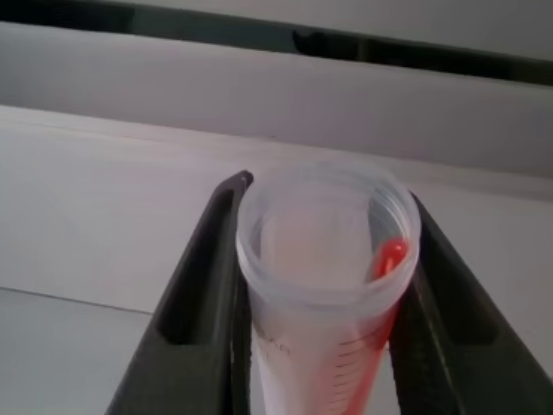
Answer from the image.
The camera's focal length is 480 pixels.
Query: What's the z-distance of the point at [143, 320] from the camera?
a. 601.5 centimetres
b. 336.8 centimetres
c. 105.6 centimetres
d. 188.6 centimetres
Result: c
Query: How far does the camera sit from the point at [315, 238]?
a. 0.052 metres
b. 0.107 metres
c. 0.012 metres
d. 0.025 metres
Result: b
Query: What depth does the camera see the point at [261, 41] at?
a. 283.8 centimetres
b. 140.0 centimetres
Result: b
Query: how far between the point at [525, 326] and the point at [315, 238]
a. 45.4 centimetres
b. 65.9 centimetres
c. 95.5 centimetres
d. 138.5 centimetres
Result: c
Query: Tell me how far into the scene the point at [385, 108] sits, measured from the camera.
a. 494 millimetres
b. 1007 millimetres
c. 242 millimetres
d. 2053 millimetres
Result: b
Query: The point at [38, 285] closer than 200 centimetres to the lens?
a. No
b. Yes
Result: b
